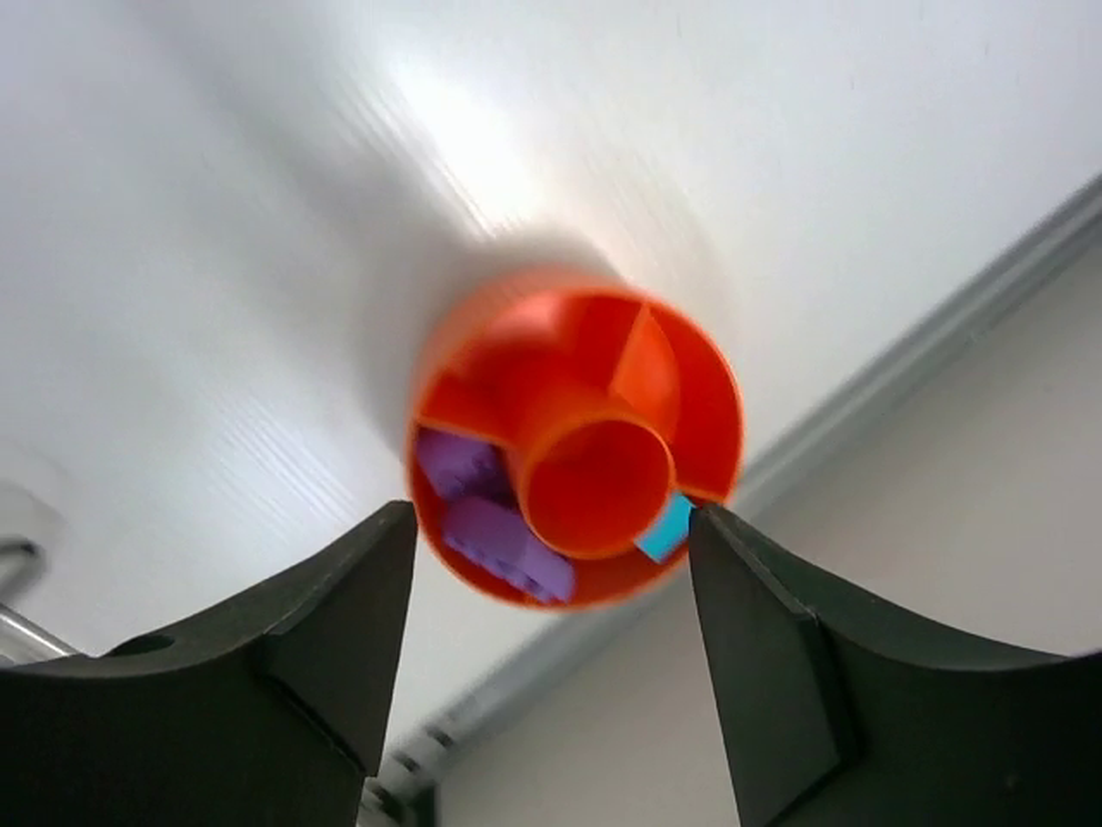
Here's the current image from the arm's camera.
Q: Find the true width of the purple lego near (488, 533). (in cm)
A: 2.5 cm.
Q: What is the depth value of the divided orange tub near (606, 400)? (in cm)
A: 27.6 cm.
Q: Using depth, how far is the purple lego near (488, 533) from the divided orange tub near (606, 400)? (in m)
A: 0.073 m.
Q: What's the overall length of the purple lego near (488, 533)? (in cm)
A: 6.4 cm.
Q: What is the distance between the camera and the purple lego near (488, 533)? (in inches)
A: 11.0 in.
